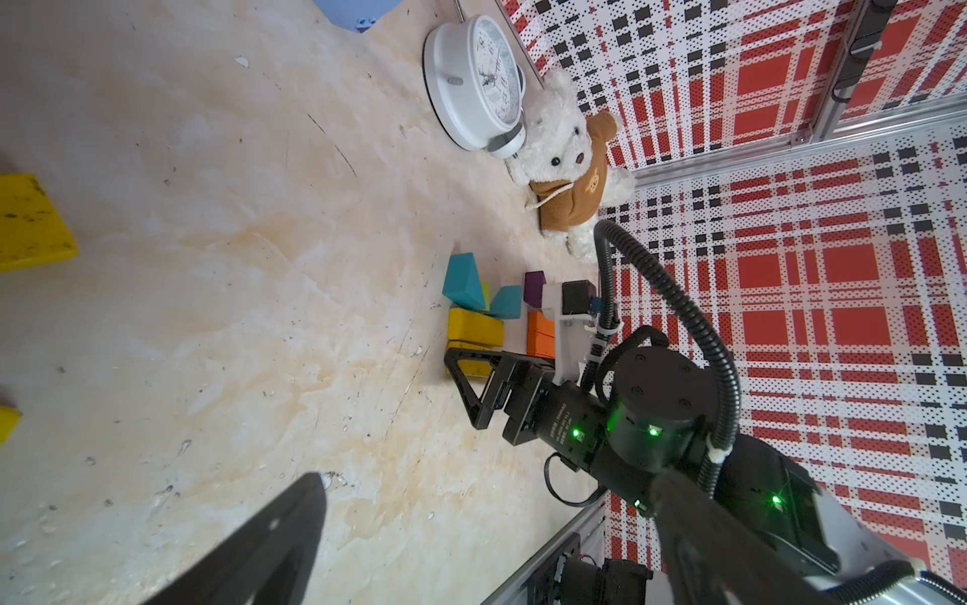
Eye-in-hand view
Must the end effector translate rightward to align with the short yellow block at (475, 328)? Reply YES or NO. NO
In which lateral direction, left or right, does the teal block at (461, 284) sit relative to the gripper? Left
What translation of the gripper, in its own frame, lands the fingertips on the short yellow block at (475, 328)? Left by 1.3 centimetres, then down by 10.2 centimetres, then forward by 24.8 centimetres
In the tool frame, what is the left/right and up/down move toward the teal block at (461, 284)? Left by 2.6 centimetres, then down by 5.0 centimetres
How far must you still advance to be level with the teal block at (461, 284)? 24.2 centimetres
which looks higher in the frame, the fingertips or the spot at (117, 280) The spot at (117, 280)
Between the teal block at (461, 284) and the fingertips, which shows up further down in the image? The fingertips
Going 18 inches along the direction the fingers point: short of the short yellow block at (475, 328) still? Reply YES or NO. NO
